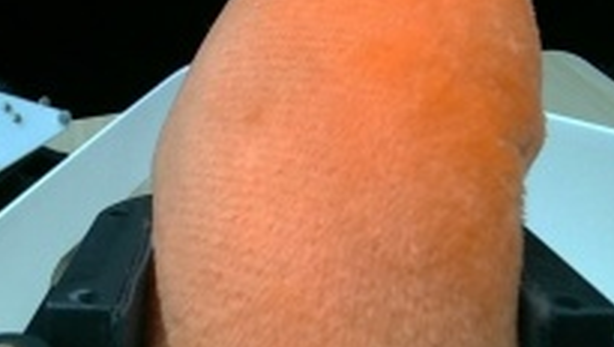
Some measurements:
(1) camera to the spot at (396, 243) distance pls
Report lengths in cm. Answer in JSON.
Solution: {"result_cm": 6.9}
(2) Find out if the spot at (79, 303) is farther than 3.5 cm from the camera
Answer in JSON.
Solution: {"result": true}
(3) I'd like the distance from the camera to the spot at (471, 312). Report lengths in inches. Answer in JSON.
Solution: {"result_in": 2.8}
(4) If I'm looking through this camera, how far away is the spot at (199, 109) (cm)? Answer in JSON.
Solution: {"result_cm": 7.9}
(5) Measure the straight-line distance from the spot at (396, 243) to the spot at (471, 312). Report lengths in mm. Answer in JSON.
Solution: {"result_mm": 11}
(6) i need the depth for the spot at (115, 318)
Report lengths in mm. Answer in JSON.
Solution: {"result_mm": 68}
